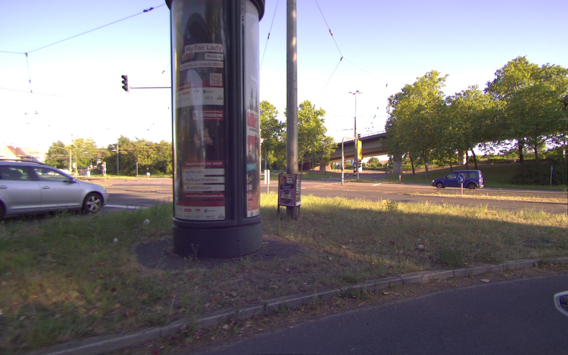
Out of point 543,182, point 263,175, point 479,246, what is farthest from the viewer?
point 543,182

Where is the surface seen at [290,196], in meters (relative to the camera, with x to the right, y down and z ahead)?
(0.12, 0.45, 8.04)

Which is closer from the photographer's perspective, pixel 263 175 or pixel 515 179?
pixel 263 175

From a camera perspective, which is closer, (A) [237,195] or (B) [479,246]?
(A) [237,195]

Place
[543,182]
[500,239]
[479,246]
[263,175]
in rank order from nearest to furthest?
[479,246] < [500,239] < [263,175] < [543,182]

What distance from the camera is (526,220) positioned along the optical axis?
8.68 m

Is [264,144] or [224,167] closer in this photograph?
[224,167]

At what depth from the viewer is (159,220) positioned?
6.75 metres

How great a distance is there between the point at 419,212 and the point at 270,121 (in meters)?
61.6

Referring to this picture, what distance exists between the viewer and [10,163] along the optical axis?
7.17 meters

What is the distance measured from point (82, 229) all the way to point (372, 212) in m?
7.45

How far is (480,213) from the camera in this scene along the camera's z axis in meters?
9.60

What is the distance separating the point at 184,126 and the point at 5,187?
572 centimetres

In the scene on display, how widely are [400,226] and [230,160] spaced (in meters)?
4.82

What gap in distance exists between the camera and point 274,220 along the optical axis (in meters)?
7.37

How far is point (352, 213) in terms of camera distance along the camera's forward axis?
28.9 feet

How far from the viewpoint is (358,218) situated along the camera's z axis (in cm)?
802

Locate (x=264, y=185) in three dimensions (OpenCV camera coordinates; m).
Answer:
(-1.16, 0.33, 15.87)

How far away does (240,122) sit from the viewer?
467 cm

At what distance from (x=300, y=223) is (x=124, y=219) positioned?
13.0 feet

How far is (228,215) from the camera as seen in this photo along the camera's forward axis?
4.48 metres

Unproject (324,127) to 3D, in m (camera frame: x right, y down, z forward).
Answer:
(10.09, -13.17, 76.08)

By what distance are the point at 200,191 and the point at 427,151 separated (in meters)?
48.4
